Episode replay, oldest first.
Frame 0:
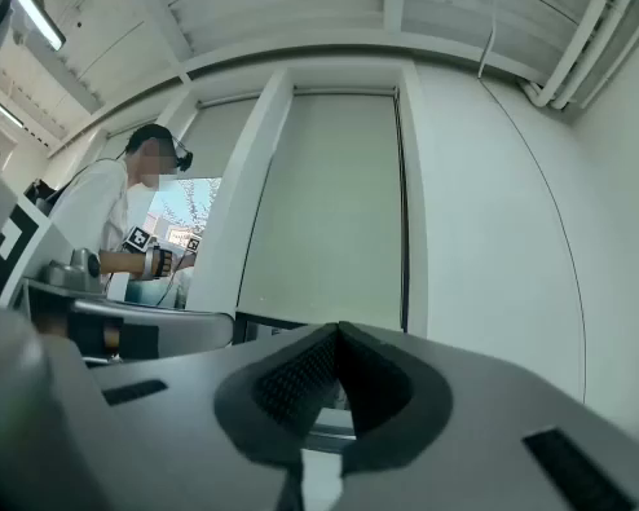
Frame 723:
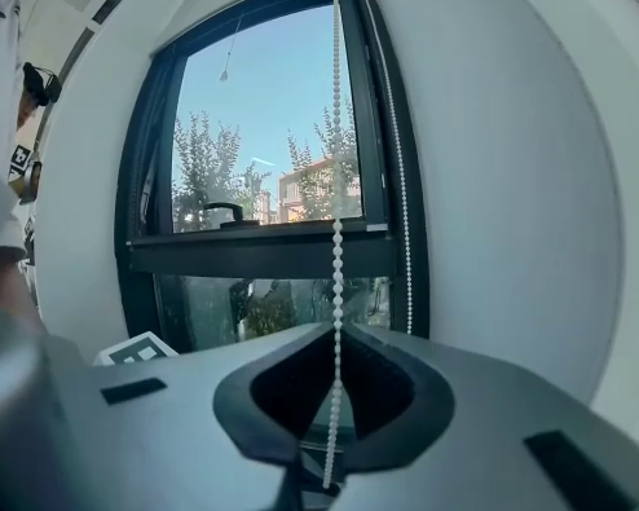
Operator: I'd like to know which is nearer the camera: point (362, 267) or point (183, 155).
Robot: Point (362, 267).
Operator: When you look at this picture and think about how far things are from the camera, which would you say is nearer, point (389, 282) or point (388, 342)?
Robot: Point (388, 342).
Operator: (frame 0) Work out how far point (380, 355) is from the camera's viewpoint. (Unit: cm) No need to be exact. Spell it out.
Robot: Eight centimetres.
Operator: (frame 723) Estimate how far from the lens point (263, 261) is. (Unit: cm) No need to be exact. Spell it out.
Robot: Thirty-five centimetres.
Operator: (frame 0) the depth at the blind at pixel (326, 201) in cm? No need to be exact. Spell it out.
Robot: Eighty-nine centimetres.
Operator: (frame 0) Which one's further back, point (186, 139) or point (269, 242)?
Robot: Point (186, 139).
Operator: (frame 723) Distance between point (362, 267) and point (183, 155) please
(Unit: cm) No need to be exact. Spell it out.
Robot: Sixty-one centimetres.
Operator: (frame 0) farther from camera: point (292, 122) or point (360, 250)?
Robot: Point (292, 122).
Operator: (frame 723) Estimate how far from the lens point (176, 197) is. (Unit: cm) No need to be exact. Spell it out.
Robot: Fifty-two centimetres.
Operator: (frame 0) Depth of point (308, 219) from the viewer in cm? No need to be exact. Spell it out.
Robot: Eighty-eight centimetres.
